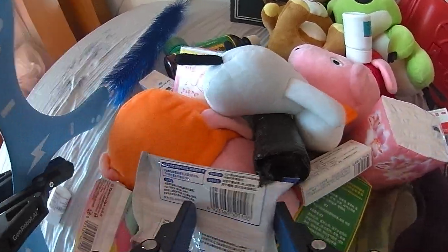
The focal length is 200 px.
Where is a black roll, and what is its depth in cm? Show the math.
Position in the image: (277, 146)
Edge pixels: (253, 153), (304, 144)
Apparent span = √((304 − 253)² + (153 − 144)²) = 52 px
True span ≈ 3.3 cm
Distance = focal length × true span / apparent span = 200 × 3.3 / 52 = 12.7 cm
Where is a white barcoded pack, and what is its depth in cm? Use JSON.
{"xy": [225, 191], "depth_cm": 11.1}
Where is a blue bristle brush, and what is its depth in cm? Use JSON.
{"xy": [141, 50], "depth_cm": 26.7}
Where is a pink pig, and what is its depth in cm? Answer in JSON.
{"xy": [335, 76], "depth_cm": 15.5}
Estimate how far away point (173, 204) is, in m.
0.120
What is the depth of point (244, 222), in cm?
10.9
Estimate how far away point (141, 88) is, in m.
0.263
